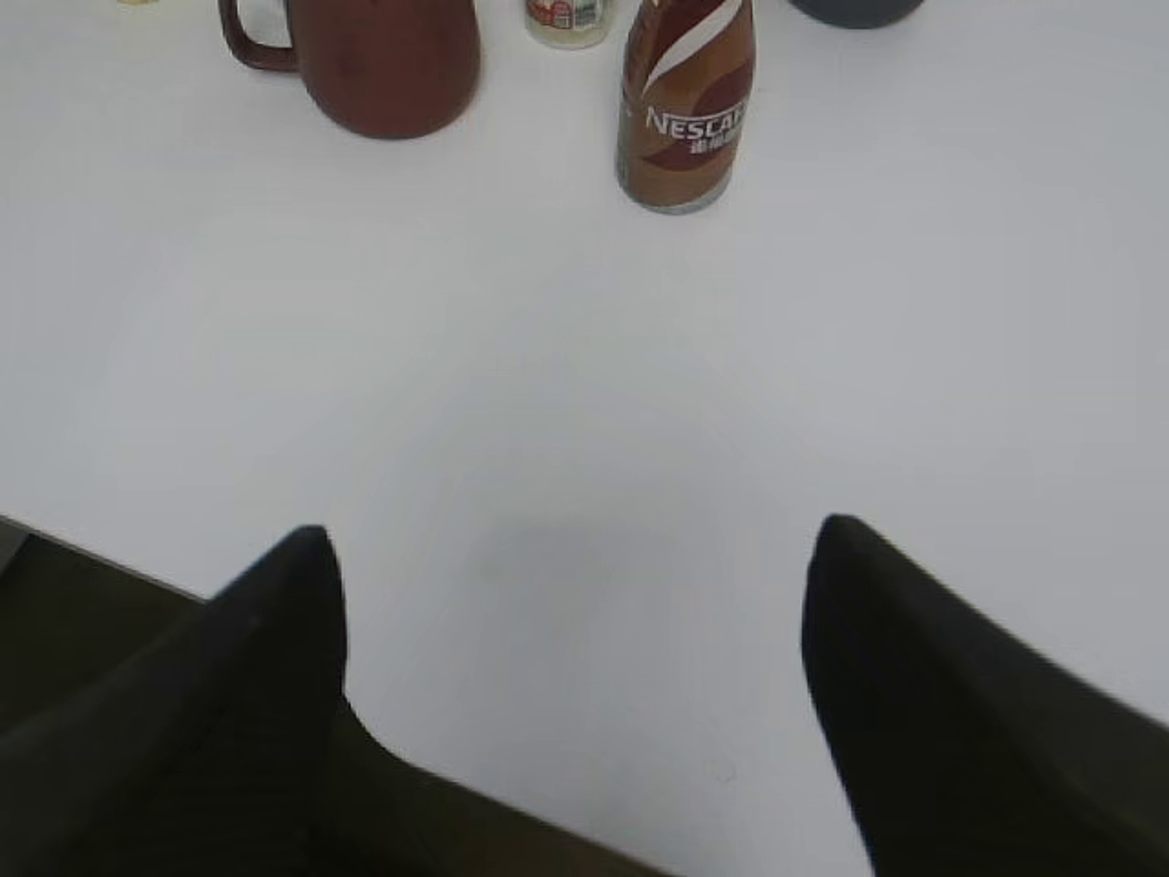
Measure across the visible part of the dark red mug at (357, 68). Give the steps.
Real span ≈ 11.2 cm
Edge pixels: (256, 68), (477, 68)
Span in the image = 477 − 256 = 221 px
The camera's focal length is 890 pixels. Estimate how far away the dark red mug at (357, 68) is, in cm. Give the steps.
Distance = focal length × real span / span in the image = 890 × 11.2 / 221 = 45.1 cm
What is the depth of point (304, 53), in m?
0.409
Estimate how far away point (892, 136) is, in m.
0.448
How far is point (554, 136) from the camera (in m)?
0.446
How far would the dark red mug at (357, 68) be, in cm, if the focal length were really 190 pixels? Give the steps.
Distance = focal length × real span / span in the image = 190 × 11.2 / 221 = 9.6 cm
